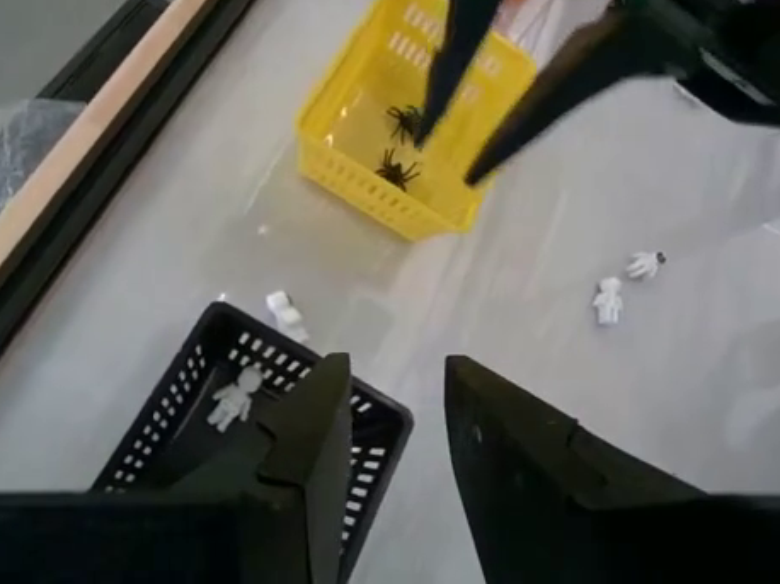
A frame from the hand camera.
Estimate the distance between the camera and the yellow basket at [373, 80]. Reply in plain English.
It's about 385 millimetres away.
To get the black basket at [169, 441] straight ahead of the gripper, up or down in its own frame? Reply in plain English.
Move the gripper down.
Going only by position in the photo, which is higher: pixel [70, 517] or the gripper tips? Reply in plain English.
The gripper tips are higher in the photo.
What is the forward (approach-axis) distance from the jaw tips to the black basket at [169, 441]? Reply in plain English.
132 millimetres more.
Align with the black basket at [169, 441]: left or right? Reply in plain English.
The black basket at [169, 441]? left.
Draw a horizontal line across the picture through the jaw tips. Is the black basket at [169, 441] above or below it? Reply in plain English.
In the picture, the black basket at [169, 441] is below the jaw tips.
